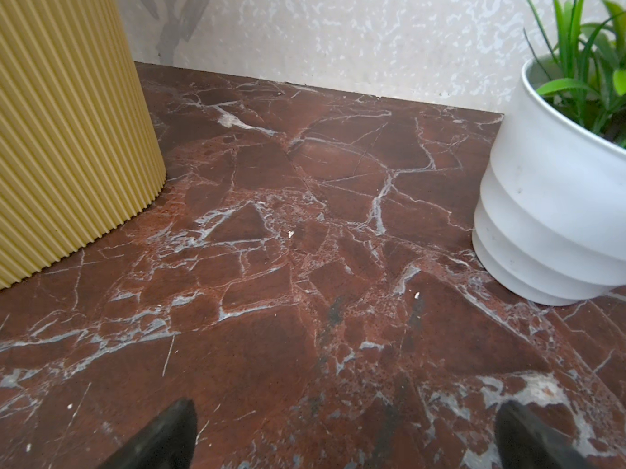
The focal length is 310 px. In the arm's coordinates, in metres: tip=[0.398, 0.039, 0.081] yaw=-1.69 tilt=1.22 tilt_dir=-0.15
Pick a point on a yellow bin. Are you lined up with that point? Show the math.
Yellow bin: pixel (40, 161)
Going straight down, the gripper lands at: (324, 462)
Error right in the image: about -0.161 m
Error up in the image: about 0.116 m
Image right, in the arm's axes = (cos(yaw), sin(yaw)) = (cos(-1.69), sin(-1.69)) = (-0.119, -0.993)
Image up, in the arm's axes = (-sin(yaw), cos(yaw)) = (0.993, -0.119)
Move = error right * image right + error up * image up = -0.161 * (-0.119, -0.993) + 0.116 * (0.993, -0.119) = (0.134, 0.146) m
New position = tip + move = (0.398, 0.039) + (0.134, 0.146) = (0.532, 0.185) m
Distance to move = sqrt(0.134^2 + 0.146^2) = 0.198 m
Lined up (within 0.02 m)? 0.198 >= 0.02, so no
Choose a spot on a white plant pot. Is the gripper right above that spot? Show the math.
White plant pot: pixel (586, 216)
Going straight down, the gripper lands at: (324, 462)
Error right in the image: about 0.119 m
Error up in the image: about 0.080 m
Image right, in the arm's axes = (cos(yaw), sin(yaw)) = (cos(-1.69), sin(-1.69)) = (-0.119, -0.993)
Image up, in the arm's axes = (-sin(yaw), cos(yaw)) = (0.993, -0.119)
Move = error right * image right + error up * image up = 0.119 * (-0.119, -0.993) + 0.080 * (0.993, -0.119) = (0.065, -0.128) m
New position = tip + move = (0.398, 0.039) + (0.065, -0.128) = (0.463, -0.089) m
Distance to move = sqrt(0.065^2 + (-0.128)^2) = 0.144 m
Lined up (within 0.02 m)? 0.144 >= 0.02, so no
